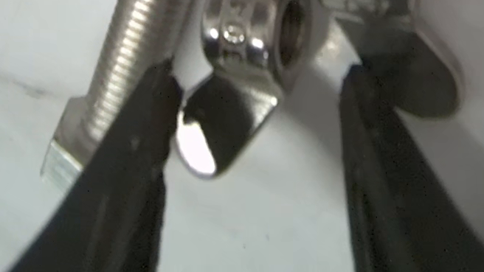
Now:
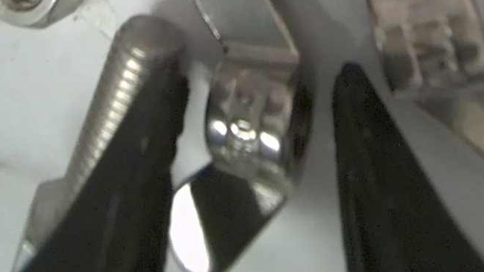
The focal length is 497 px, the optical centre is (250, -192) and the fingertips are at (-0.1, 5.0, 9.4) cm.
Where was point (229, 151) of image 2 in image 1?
[225, 60]
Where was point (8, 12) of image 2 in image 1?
out of view
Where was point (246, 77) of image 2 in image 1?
out of view
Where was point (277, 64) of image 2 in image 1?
out of view
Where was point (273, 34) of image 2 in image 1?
out of view
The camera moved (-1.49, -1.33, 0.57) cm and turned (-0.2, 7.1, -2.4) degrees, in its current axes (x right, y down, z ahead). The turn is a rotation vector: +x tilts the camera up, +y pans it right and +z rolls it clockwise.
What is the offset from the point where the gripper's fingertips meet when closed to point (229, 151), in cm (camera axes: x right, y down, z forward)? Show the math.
Same point in image 1: (225, 60)
Lens distortion: small
With the camera's turn undone = (225, 60) rotated by (0.2, -7.1, 2.4) degrees = (152, 59)
Shift in y = 59 - 151 = -92 px
Pixels from centre = 59 - (-192) = 251 px
Depth = (focal length · move down - pixels from centre · move ahead) / shift = (497 · (-1.33) - 251 · 0.57) / (-92) = (-661.01 - 143.07) / (-92) = -804.08 / (-92) = 8.7 cm
Right of the camera ≈ -0.4 cm
Down from the camera ≈ 5.7 cm
Offset = (right, down, depth) - fingertips = (-0.4, 5.7, 8.7) - (-0.1, 5.0, 9.4) = (-0.3, 0.7, -0.7) cm
Between the fingers? yes
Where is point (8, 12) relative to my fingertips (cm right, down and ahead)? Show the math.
Same point in image 1: out of view, so can't triangulate
Depth ≈ 10.9 cm
Right of the camera ≈ -5.3 cm
Down from the camera ≈ 4.2 cm
Offset = (right, down, depth) - fingertips = (-5.3, 4.2, 10.9) - (-0.1, 5.0, 9.4) = (-5.2, -0.8, 1.5) cm
Between the fingers? no
